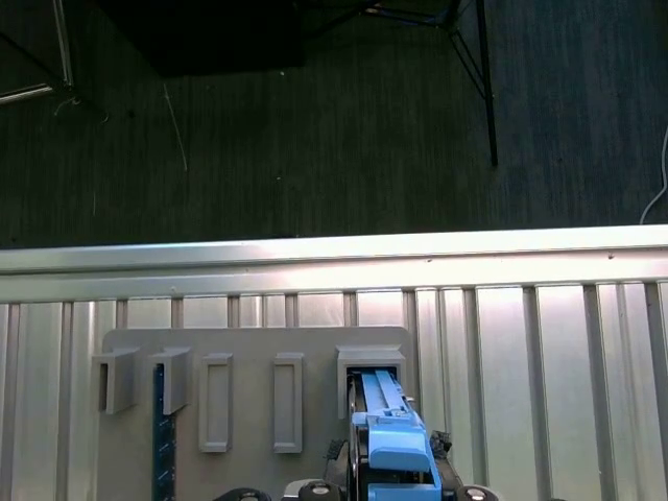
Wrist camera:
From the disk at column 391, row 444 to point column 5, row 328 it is 11 inches.
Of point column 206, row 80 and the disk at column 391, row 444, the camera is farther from point column 206, row 80.
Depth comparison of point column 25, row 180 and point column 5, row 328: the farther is point column 25, row 180.
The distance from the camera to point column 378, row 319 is 11 inches.
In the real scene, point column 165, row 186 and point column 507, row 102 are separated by 37 inches, point to point.
